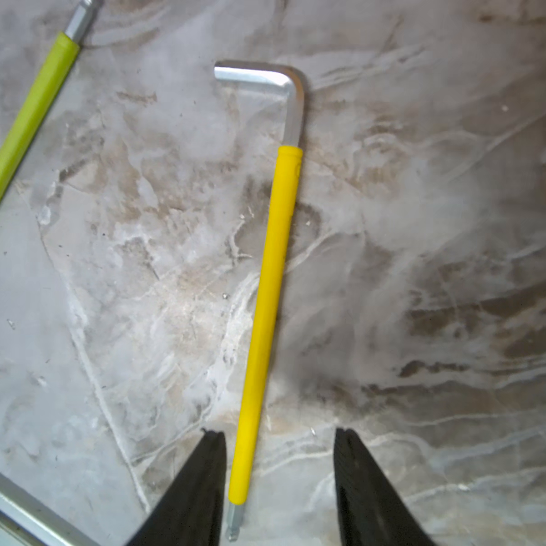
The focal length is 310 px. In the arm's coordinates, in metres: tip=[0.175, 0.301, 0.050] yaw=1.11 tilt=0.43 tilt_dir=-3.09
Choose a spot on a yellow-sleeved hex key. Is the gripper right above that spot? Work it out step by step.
Yellow-sleeved hex key: pixel (280, 78)
Where the gripper would land: (301, 393)
Error right in the image ≈ -0.009 m
Error up in the image ≈ 0.116 m
Image right, in the arm's axes = (cos(yaw), sin(yaw)) = (cos(1.11), sin(1.11)) = (0.445, 0.896)
Image up, in the arm's axes = (-sin(yaw), cos(yaw)) = (-0.896, 0.445)
Move = error right * image right + error up * image up = -0.009 * (0.445, 0.896) + 0.116 * (-0.896, 0.445) = (-0.108, 0.044) m
Target = tip + move = (0.175, 0.301) + (-0.108, 0.044) = (0.067, 0.345) m
Length of the move = sqrt((-0.108)^2 + 0.044^2) = 0.117 m
Lined up (within 0.02 m)? 0.117 >= 0.02, so no
